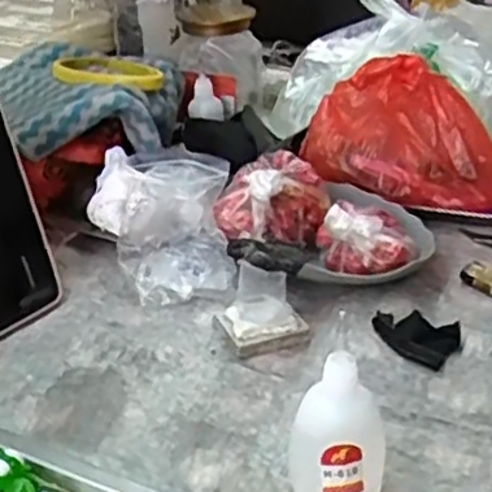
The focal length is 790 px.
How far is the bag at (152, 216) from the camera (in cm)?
57.4
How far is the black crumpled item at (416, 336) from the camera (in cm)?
49.7
